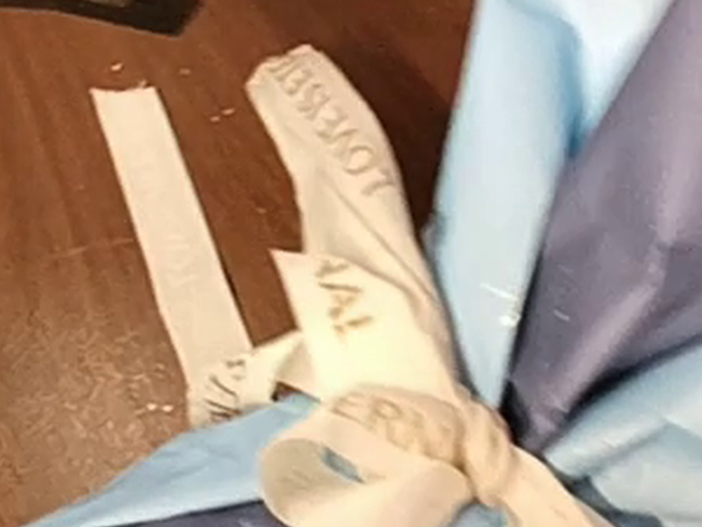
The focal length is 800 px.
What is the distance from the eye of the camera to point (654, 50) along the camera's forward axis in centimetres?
16.3

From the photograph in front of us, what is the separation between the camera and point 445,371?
176 millimetres

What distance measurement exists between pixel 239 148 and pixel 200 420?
98mm

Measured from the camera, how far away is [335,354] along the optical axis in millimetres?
179

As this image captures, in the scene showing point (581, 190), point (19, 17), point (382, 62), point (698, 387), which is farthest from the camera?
point (19, 17)

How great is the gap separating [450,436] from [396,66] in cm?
15.9

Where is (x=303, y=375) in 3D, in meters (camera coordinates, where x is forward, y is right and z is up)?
(0.183, -0.011, -0.026)

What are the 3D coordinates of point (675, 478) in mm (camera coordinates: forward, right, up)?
(158, 70, -47)

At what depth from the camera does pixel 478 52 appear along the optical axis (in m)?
0.201

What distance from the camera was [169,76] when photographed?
30.3cm

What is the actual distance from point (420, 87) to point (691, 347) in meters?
0.152

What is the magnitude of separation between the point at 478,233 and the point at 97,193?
0.166 m

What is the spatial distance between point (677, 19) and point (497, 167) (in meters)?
0.056

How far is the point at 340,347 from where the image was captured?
17.8 cm

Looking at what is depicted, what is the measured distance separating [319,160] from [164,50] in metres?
0.125

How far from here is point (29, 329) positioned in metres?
0.281

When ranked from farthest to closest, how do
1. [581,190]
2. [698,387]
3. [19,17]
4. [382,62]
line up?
[19,17]
[382,62]
[581,190]
[698,387]

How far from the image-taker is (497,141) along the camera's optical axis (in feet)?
0.626

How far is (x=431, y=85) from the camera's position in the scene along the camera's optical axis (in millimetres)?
278

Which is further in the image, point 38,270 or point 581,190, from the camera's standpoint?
point 38,270

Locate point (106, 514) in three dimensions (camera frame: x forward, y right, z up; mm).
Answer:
(176, -58, -59)

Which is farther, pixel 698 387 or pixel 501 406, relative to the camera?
pixel 501 406
